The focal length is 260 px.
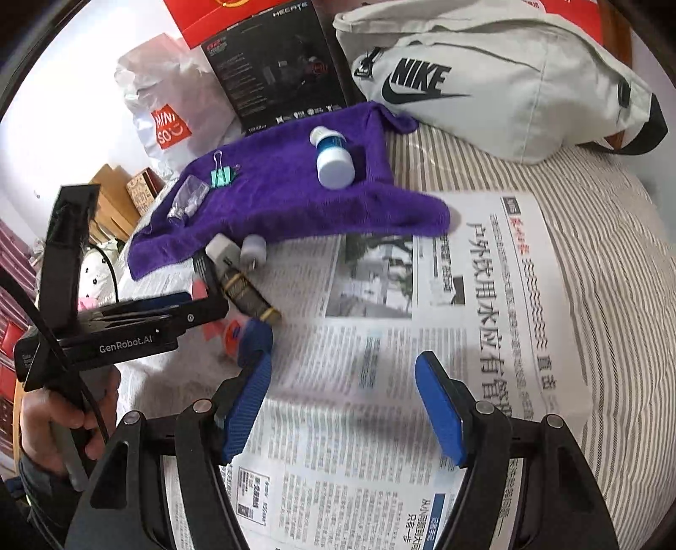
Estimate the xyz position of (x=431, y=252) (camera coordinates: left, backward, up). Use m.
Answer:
(-0.065, -0.185, 0.026)

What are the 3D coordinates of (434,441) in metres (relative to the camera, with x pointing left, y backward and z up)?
(-0.049, -0.117, -0.084)

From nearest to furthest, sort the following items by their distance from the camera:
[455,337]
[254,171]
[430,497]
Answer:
1. [430,497]
2. [455,337]
3. [254,171]

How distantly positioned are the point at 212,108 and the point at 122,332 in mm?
453

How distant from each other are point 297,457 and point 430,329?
0.114m

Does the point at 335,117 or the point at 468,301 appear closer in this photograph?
the point at 468,301

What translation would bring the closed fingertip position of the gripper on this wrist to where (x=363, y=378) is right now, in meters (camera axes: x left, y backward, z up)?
(-0.011, -0.020, -0.018)

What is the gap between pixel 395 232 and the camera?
0.655ft

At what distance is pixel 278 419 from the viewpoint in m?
0.143

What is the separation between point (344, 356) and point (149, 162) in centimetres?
91.9

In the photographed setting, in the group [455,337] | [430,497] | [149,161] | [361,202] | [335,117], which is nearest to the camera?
[430,497]

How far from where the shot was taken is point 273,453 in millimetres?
133

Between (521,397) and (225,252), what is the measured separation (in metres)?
0.252

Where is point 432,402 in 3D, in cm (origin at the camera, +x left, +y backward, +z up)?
(-3.4, -9.0, -4.5)

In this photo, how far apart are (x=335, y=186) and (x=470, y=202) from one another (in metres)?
0.128

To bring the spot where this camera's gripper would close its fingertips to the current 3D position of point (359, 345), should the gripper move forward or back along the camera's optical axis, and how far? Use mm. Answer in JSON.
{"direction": "forward", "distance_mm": 35}

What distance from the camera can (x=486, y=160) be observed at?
23.0 centimetres

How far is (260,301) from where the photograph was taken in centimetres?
19.3

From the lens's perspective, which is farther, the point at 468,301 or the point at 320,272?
the point at 320,272

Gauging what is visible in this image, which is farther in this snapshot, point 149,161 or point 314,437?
point 149,161

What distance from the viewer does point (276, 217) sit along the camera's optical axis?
8.16 inches

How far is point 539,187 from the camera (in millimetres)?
193

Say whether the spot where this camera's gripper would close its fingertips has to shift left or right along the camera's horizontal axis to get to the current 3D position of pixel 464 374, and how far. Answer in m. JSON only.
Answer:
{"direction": "right", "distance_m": 0.069}

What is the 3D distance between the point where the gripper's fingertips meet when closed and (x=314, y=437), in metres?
0.054

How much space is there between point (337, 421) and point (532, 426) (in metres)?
0.105

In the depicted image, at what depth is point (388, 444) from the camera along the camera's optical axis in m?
0.123

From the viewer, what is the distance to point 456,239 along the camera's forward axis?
0.183 metres
